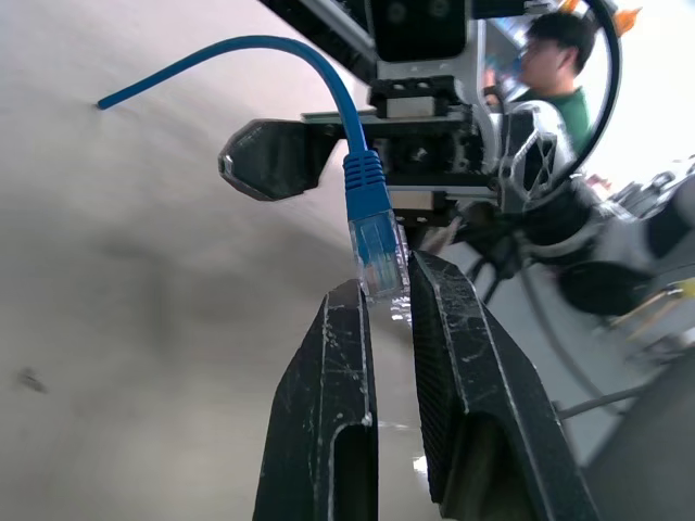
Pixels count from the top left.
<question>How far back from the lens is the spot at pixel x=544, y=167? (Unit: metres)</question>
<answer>Depth: 0.239 m.</answer>
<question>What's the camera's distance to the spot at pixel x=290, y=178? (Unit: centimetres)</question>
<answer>18.3 cm.</answer>
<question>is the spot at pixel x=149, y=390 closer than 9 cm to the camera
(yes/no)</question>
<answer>no</answer>
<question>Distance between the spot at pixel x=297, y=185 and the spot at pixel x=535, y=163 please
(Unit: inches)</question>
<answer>I get 5.0 in.</answer>
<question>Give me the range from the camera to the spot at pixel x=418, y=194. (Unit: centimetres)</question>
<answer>Roughly 17.3 cm.</answer>
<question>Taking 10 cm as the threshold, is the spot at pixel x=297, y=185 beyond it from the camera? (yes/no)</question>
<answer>yes</answer>
